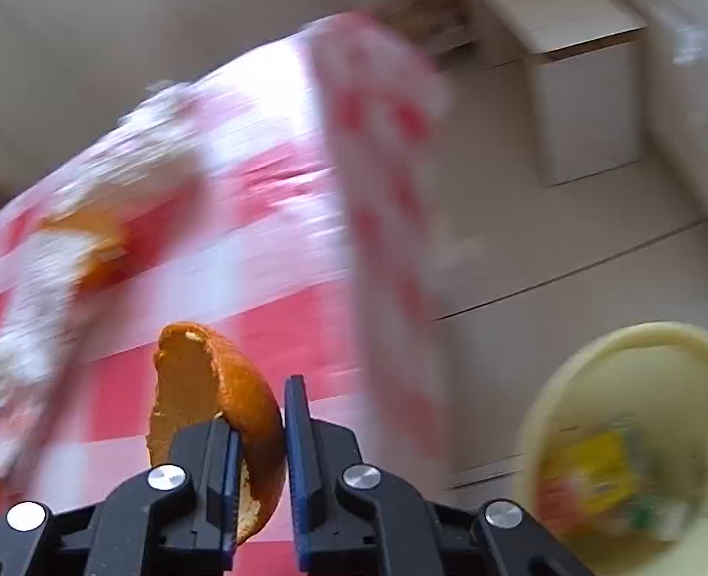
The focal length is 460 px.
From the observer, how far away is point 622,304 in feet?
1.803

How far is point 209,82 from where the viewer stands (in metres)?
0.360

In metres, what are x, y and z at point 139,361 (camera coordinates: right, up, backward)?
(-0.122, -0.043, -0.237)

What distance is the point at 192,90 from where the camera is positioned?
364 millimetres

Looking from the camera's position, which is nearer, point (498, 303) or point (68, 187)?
point (68, 187)

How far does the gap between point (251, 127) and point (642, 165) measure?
2.120 feet

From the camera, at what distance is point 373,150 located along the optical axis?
0.393 m

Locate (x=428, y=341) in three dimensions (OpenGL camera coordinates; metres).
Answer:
(0.073, -0.051, -0.432)

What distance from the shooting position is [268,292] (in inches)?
8.78

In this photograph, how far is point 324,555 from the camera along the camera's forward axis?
0.213 feet

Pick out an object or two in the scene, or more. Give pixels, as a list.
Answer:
- pale yellow bowl (626, 568)
- curved orange peel (206, 384)

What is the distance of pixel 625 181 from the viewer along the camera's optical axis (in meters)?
0.623

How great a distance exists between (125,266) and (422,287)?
274 millimetres

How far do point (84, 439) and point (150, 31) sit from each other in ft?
3.489

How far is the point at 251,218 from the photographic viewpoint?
0.256m

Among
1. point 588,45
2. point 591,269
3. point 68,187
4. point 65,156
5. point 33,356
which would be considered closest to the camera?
point 33,356

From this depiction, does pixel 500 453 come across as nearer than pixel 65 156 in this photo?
Yes

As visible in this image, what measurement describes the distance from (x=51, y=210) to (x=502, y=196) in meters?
0.630
